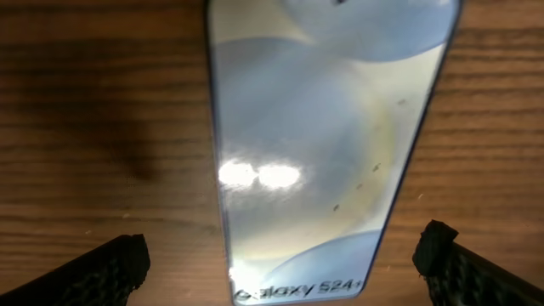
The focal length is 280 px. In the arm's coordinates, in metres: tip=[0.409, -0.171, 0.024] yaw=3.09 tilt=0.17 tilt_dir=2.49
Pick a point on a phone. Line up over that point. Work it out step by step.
Phone: at (325, 65)
Where the gripper would land: (262, 204)
Error right in the picture ≈ 0.021 m
Error up in the picture ≈ 0.057 m
Picture right, in the arm's axes = (cos(yaw), sin(yaw)) = (cos(3.09), sin(3.09)) = (-0.999, 0.052)
Picture up, in the arm's axes = (-sin(yaw), cos(yaw)) = (-0.052, -0.999)
Move = error right × picture right + error up × picture up = 0.021 × (-0.999, 0.052) + 0.057 × (-0.052, -0.999) = (-0.024, -0.056) m
New position = tip + move = (0.409, -0.171) + (-0.024, -0.056) = (0.385, -0.227) m
Length of the move = √((-0.024)² + (-0.056)²) = 0.061 m
Lined up already (within 0.02 m)? 0.061 ≥ 0.02, so no
